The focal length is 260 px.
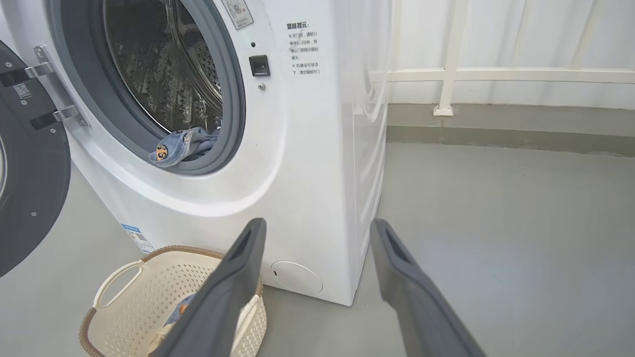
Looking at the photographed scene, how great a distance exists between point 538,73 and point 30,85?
1.255 metres

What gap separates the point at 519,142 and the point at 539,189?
0.246 meters

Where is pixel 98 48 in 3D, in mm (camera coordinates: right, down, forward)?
(-351, -210, 404)

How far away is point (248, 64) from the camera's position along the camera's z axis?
287mm

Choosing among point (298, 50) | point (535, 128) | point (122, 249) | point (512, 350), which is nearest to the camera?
point (298, 50)

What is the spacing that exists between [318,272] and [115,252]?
24.16 inches

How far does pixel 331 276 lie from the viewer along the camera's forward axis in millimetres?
443

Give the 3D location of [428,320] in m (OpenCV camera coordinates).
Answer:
(0.026, 0.033, 0.062)

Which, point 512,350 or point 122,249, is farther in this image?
point 122,249

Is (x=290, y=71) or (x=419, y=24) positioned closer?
(x=290, y=71)

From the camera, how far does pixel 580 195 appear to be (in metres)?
0.691

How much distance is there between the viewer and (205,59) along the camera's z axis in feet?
2.224

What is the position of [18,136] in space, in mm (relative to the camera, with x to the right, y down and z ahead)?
(-440, -63, 356)

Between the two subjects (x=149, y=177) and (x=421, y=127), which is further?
(x=421, y=127)

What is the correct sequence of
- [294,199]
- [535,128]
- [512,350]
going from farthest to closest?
[535,128]
[512,350]
[294,199]

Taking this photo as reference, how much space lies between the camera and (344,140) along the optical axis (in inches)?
11.60

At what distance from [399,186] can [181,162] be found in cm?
60.9

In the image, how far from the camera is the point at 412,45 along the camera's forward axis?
97.0 centimetres

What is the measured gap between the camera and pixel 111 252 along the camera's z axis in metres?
0.701

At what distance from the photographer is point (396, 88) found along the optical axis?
1090mm

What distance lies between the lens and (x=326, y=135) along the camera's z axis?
0.287 metres

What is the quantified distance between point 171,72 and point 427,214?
2.379 ft

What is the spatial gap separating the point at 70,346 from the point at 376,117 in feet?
2.482
